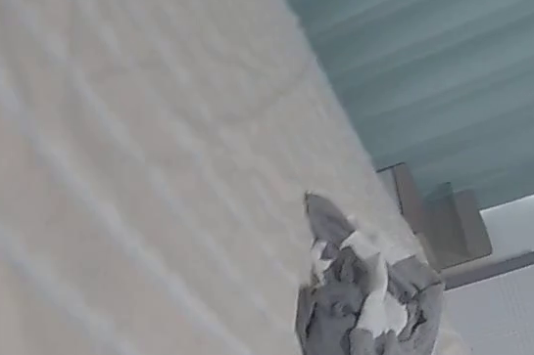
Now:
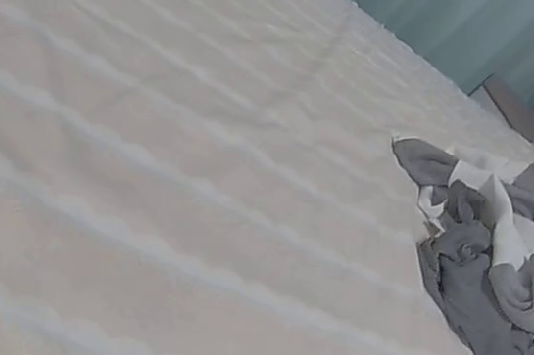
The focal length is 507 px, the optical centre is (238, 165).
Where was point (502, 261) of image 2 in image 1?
[364, 326]
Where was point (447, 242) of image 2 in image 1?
[324, 294]
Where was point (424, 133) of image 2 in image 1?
[333, 194]
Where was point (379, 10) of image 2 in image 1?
[331, 67]
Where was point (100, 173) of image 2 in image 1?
[86, 133]
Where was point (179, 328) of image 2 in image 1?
[112, 289]
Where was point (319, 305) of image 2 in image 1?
[216, 309]
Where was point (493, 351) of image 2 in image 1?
out of view
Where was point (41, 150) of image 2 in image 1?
[47, 94]
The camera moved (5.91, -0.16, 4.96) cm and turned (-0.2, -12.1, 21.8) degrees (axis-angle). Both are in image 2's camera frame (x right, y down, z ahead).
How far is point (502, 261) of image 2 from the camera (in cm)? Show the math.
Match in image 1: (364, 326)
Lens distortion: too large to triangulate
Depth by eye ≈ 52.0 cm
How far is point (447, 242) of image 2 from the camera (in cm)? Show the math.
Match in image 1: (324, 294)
Lens distortion: too large to triangulate
Depth by eye ≈ 55.0 cm
